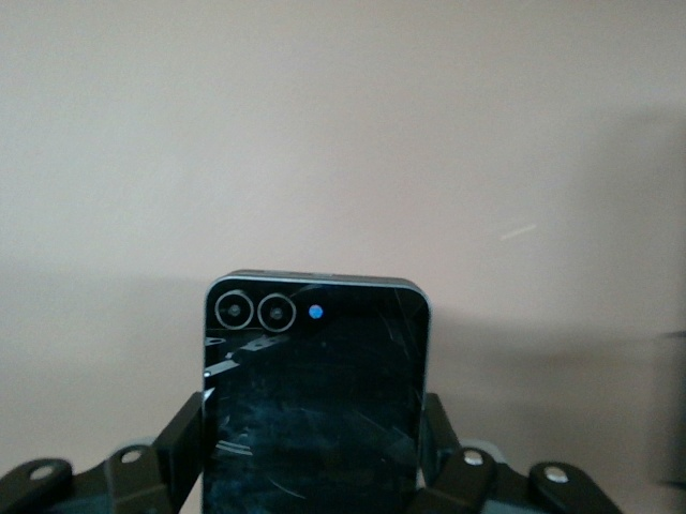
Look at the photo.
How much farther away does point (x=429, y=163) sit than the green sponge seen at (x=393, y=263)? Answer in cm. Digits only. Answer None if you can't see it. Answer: None
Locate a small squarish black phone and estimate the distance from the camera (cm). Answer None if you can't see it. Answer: (x=316, y=407), 13.5 centimetres
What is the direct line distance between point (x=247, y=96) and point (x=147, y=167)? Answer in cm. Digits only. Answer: 7.0
